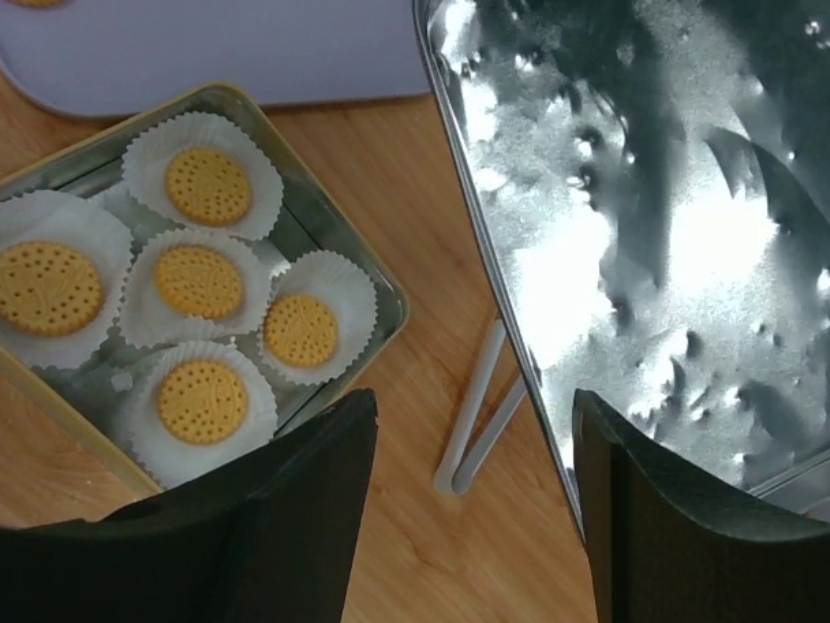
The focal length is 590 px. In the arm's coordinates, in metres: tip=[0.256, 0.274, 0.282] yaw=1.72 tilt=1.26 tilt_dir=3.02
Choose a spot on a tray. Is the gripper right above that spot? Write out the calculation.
Tray: at (81, 163)
Where the gripper would land: (206, 457)
Offset right in the picture ≈ -0.090 m
Offset up in the picture ≈ 0.147 m
Picture right, in the arm's axes = (cos(yaw), sin(yaw)) = (cos(1.72), sin(1.72)) = (-0.149, 0.989)
Picture up, in the arm's axes = (-sin(yaw), cos(yaw)) = (-0.989, -0.149)
Move = offset right × picture right + offset up × picture up = -0.090 × (-0.149, 0.989) + 0.147 × (-0.989, -0.149) = (-0.132, -0.111) m
New position = tip + move = (0.256, 0.274) + (-0.132, -0.111) = (0.124, 0.163) m
Distance to move = √((-0.132)² + (-0.111)²) = 0.172 m
Lined up (within 0.02 m)? 0.172 ≥ 0.02, so no
